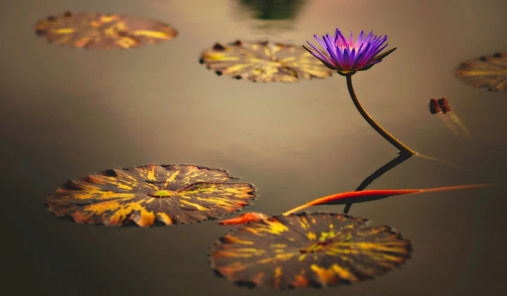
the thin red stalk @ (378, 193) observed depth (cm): 122.3
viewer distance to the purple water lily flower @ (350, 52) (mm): 1256
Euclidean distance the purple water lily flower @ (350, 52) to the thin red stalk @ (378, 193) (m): 0.203
